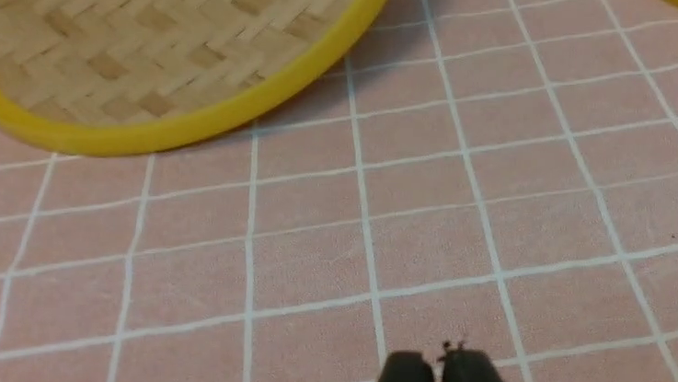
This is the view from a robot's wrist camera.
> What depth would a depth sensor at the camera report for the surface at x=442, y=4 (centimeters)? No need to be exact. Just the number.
47
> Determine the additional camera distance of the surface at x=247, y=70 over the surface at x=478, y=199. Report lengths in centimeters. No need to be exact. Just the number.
6
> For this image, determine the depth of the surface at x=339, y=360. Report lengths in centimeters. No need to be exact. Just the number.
29
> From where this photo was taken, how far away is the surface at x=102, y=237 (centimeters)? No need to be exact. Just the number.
35
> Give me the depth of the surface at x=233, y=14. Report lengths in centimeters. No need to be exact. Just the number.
45
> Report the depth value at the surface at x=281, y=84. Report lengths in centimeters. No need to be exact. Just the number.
38
